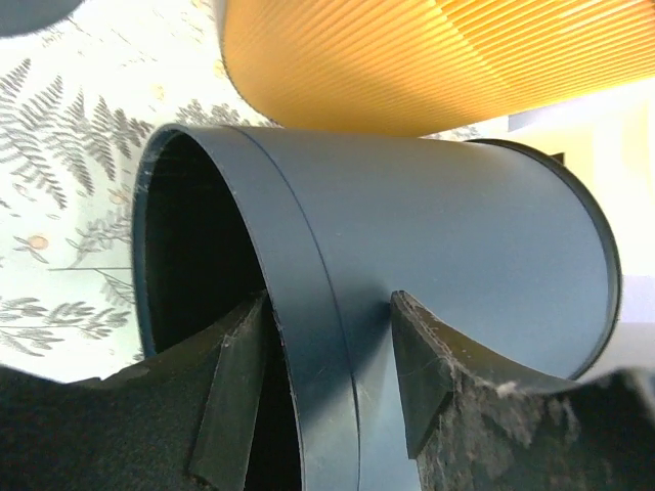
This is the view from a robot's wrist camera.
> I need the actual distance from the spot at pixel (x=168, y=98) to the large container at (x=440, y=235), not the on-screen one. Round it.
About 10 in.
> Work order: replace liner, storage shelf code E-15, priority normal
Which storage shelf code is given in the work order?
E-15
> What is the depth value of the spot at pixel (x=354, y=422)? Round it.
About 5 in.
> Camera distance of the large container at (x=440, y=235)? Round it.
About 6 in.
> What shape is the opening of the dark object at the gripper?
Round
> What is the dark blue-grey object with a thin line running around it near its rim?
It looks like a hollow, open-topped bin or similar container.
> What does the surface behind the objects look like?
It is a whitish surface with a printed pattern of fern-like leaves.
